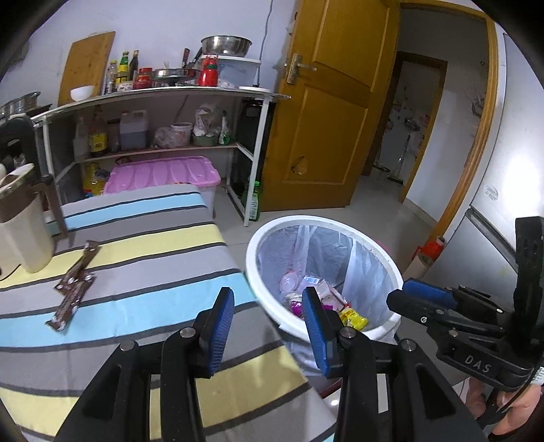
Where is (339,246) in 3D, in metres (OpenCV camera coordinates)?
(0.134, 0.017, 0.386)

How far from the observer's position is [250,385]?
0.146 m

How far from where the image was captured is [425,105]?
84.11 inches

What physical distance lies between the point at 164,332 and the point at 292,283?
0.906 ft

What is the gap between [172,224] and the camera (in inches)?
11.59

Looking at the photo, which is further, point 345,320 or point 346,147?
point 346,147

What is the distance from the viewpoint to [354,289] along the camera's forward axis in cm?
36.2

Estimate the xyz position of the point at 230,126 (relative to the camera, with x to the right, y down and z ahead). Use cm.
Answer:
(-24.1, -67.5, 113.4)

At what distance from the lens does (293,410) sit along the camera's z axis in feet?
0.432

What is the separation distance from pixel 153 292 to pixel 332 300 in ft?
0.834

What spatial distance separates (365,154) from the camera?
4.516 ft

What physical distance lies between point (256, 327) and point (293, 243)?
20.5cm

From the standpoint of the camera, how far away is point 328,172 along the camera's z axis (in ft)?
4.414

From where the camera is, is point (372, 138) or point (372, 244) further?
point (372, 138)

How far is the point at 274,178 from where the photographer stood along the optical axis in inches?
47.49

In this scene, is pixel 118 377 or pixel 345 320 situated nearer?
pixel 118 377

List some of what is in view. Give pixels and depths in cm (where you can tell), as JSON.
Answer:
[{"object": "white trash bin", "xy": [390, 261], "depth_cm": 30.7}, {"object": "striped bench", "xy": [142, 245], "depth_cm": 24.8}, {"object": "beige appliance", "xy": [24, 234]}, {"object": "yellow packet", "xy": [353, 318], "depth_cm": 28.4}]

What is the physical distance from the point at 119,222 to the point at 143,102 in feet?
3.353
